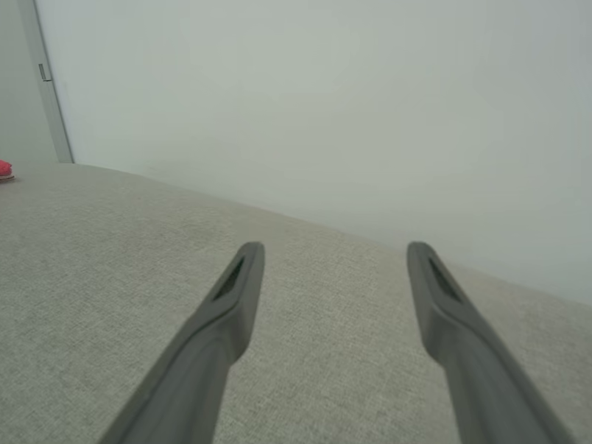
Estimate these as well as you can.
> which is nearer, point x=318, y=387 or the pale wall @ x=412, y=81
1) point x=318, y=387
2) the pale wall @ x=412, y=81
1
> camera to the vertical strip @ x=44, y=74 distance pls
1) 82in
2) 21in
3) 33in
4) 52in
3
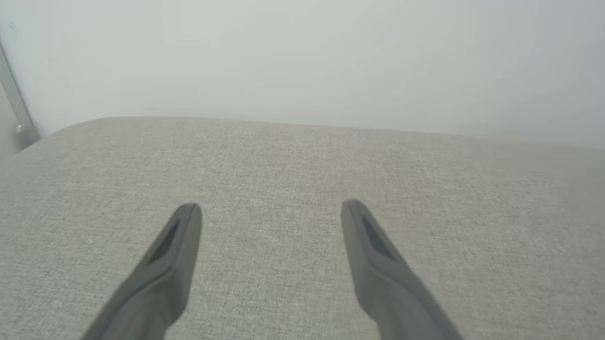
> which is nearer, point x=118, y=38 or point x=570, y=299
1) point x=118, y=38
2) point x=570, y=299
2
> camera to point x=392, y=325 distance pls
1) 3in
2) 4in
1
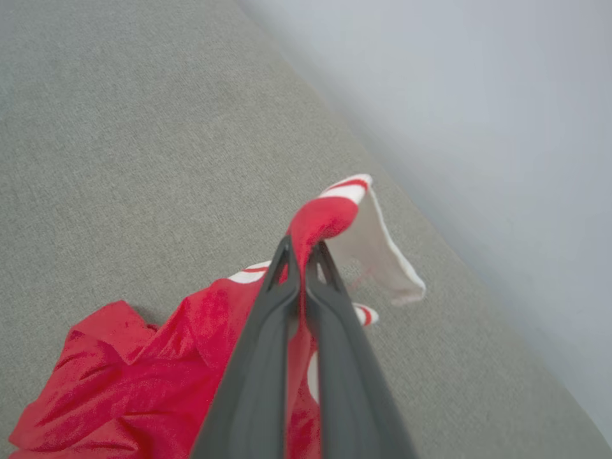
> which is nearer, the red garment @ x=146, y=382 or point x=554, y=58
1) the red garment @ x=146, y=382
2) point x=554, y=58
1
> camera to point x=122, y=96 distance pls
1) 26in
2) 13in
2
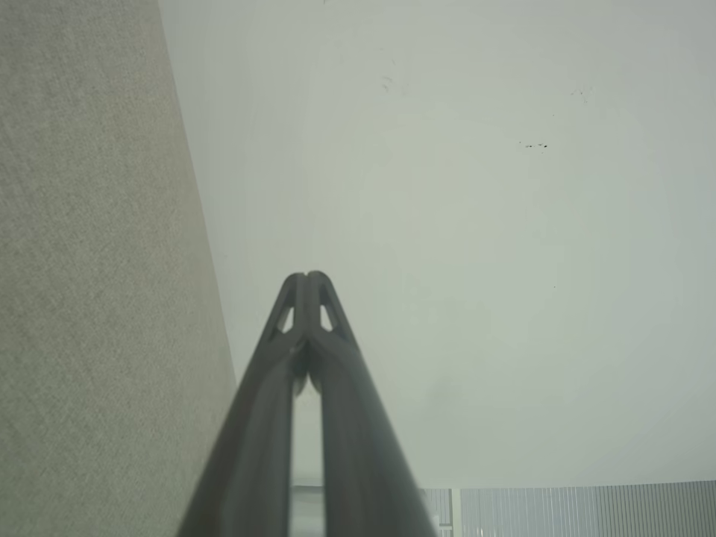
> which is nearer, point x=491, y=333 or point x=81, y=326
1) point x=81, y=326
2) point x=491, y=333
1
> camera to the pale wall @ x=518, y=262 distance pls
1) 15in
2) 9in
3) 25in
3
